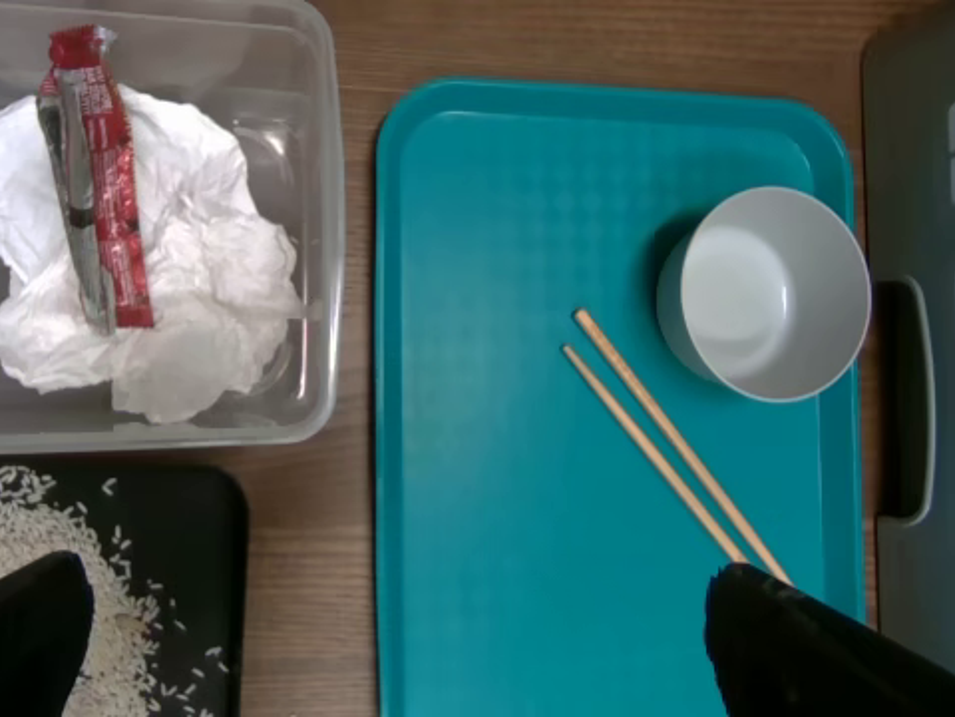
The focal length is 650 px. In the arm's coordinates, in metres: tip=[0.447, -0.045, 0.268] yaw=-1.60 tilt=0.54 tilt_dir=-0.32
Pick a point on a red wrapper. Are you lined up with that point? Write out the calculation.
Red wrapper: at (78, 72)
Going straight down, the gripper lands at: (315, 446)
Error right in the picture ≈ -0.099 m
Error up in the picture ≈ 0.151 m
Picture right, in the arm's axes = (cos(yaw), sin(yaw)) = (cos(-1.60), sin(-1.60)) = (-0.029, -1.000)
Picture up, in the arm's axes = (-sin(yaw), cos(yaw)) = (1.000, -0.029)
Move = error right * picture right + error up * picture up = -0.099 * (-0.029, -1.000) + 0.151 * (1.000, -0.029) = (0.154, 0.095) m
Goal = tip + move = (0.447, -0.045) + (0.154, 0.095) = (0.601, 0.050) m
Length of the move = sqrt(0.154^2 + 0.095^2) = 0.181 m
Lined up (within 0.02 m)? 0.181 >= 0.02, so no
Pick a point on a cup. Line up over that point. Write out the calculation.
Cup: at (764, 299)
Going straight down, the gripper lands at: (315, 446)
Error right in the picture ≈ 0.279 m
Error up in the picture ≈ 0.093 m
Picture right, in the arm's axes = (cos(yaw), sin(yaw)) = (cos(-1.60), sin(-1.60)) = (-0.029, -1.000)
Picture up, in the arm's axes = (-sin(yaw), cos(yaw)) = (1.000, -0.029)
Move = error right * picture right + error up * picture up = 0.279 * (-0.029, -1.000) + 0.093 * (1.000, -0.029) = (0.085, -0.282) m
Goal = tip + move = (0.447, -0.045) + (0.085, -0.282) = (0.532, -0.327) m
Length of the move = sqrt(0.085^2 + (-0.282)^2) = 0.295 m
Lined up before moving (within 0.02 m)? 0.295 >= 0.02, so no
